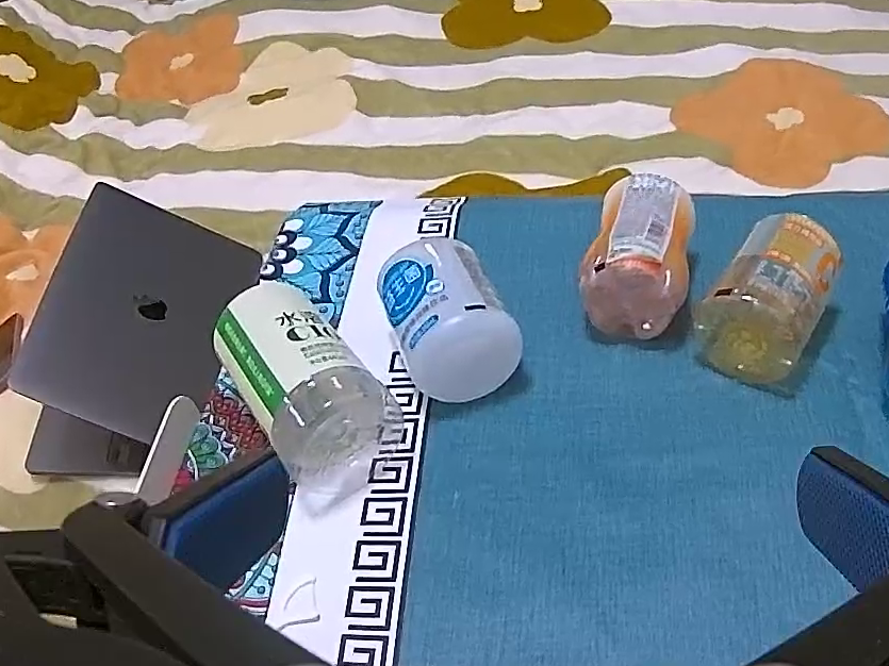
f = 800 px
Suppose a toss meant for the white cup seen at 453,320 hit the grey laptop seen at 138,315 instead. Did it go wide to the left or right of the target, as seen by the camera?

Left

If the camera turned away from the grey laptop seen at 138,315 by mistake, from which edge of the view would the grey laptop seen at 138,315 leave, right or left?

Left

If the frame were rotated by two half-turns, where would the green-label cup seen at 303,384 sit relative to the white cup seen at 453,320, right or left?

Left

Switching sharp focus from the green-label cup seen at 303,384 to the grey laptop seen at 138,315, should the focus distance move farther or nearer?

Farther

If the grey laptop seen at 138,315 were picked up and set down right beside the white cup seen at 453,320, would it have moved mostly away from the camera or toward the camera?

Toward the camera

